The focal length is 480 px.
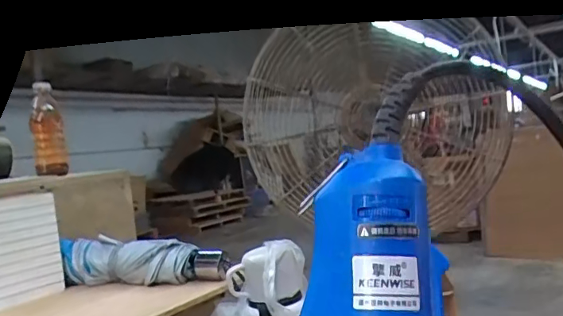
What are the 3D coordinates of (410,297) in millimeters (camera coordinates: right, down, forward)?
(43, 46, 159)

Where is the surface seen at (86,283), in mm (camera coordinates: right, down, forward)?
(-289, 185, 711)

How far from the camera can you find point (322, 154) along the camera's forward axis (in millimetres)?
948

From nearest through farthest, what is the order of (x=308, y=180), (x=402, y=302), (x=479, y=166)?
(x=402, y=302) < (x=479, y=166) < (x=308, y=180)

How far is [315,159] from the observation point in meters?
0.96

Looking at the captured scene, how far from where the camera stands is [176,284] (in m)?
0.66

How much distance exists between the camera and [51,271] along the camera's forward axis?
70.0 cm

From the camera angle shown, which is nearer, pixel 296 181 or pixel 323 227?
pixel 323 227

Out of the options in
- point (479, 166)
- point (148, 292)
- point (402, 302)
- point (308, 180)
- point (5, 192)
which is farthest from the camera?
point (308, 180)

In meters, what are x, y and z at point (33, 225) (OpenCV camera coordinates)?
(-0.352, 0.097, 0.684)

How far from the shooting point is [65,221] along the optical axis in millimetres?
836

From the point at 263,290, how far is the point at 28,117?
2.166 ft

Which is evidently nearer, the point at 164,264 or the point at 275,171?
the point at 164,264

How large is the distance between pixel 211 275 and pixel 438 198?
1.660 feet

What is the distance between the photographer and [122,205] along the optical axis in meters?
0.92

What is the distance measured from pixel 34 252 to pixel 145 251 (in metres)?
0.16

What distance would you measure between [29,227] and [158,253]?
187 mm

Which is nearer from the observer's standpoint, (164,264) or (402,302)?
(402,302)

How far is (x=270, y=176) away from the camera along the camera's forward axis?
3.532 ft

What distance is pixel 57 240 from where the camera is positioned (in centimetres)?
70.7

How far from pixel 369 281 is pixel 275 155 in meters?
0.85

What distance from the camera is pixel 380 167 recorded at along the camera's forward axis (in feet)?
0.58

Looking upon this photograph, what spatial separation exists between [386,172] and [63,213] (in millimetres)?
786
